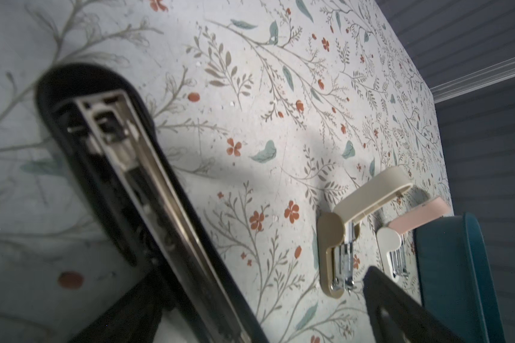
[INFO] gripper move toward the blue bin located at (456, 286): Right 26.2 cm; down 17.4 cm; forward 11.0 cm
